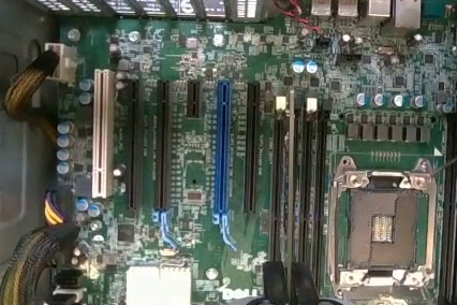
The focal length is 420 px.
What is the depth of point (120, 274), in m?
0.298
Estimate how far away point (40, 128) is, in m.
0.280
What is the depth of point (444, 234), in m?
0.302
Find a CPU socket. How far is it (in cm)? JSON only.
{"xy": [383, 226], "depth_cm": 30.1}
